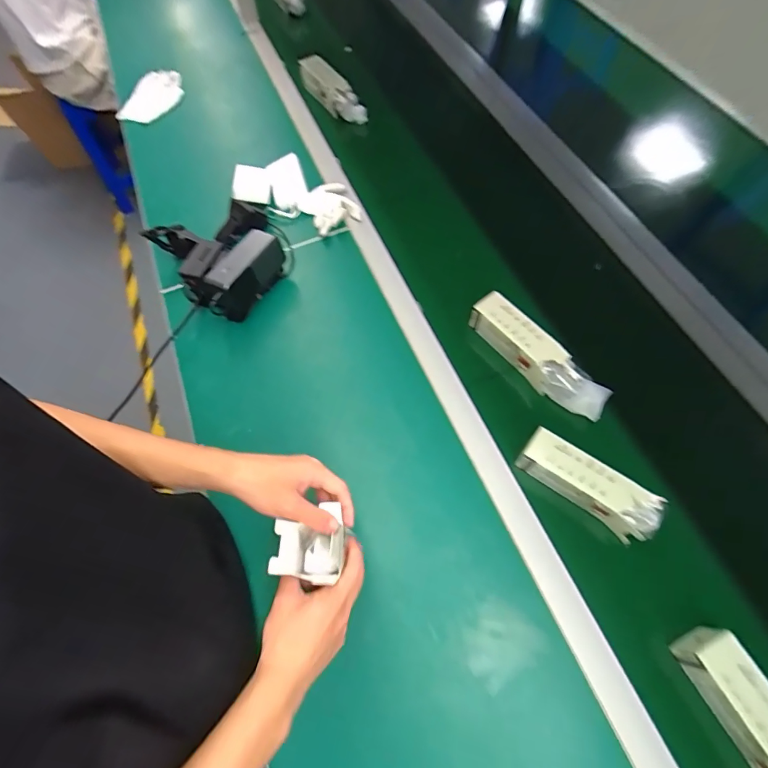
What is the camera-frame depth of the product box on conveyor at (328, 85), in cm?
92.5
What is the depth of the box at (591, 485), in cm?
51.5
